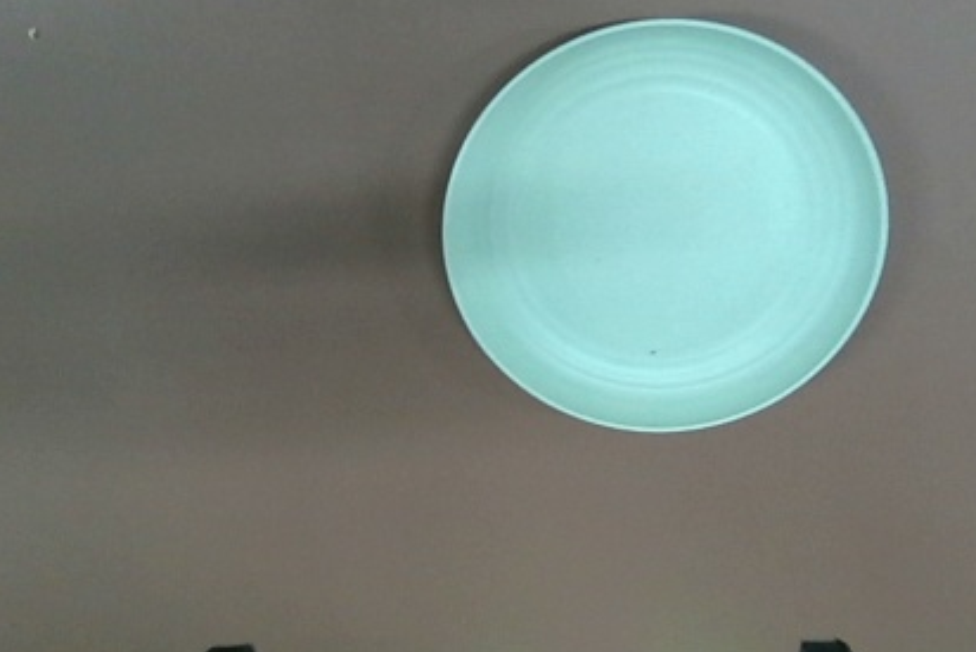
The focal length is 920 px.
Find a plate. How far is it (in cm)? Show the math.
Position in the image: (666, 219)
Opposite edges: (444, 225), (887, 225)
Size in the image = 887 − 444 = 443 px
Actual size ≈ 22.6 cm
Distance from the camera = focal length × actual size ÷ size in the image = 920 × 22.6 ÷ 443 = 46.9 cm
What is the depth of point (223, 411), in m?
0.55
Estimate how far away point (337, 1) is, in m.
0.44
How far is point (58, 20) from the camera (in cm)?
44.5
